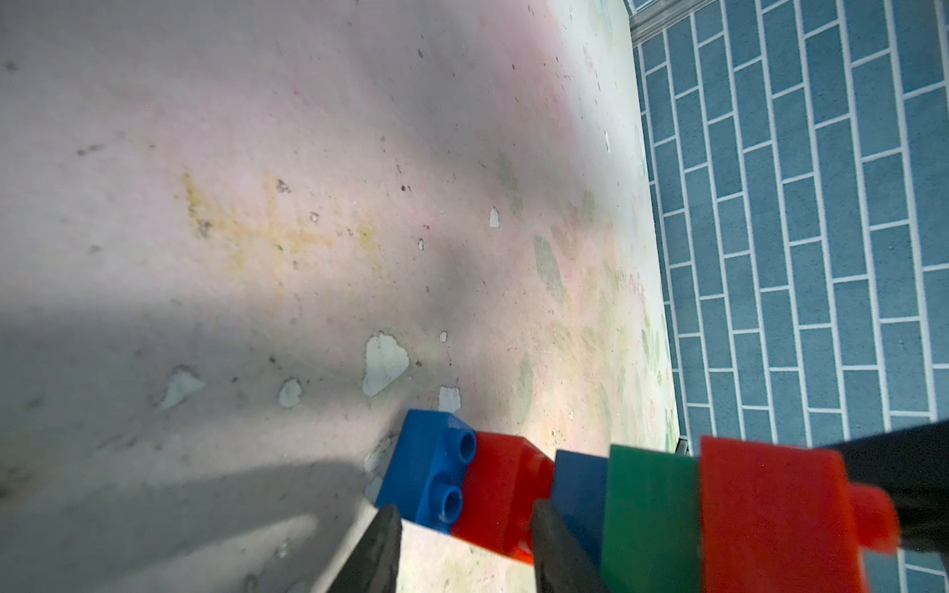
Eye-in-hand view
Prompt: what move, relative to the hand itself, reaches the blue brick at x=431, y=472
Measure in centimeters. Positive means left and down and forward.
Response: [0.9, -0.6, 0.6]

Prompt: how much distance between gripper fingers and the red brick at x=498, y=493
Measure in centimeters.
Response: 1.1

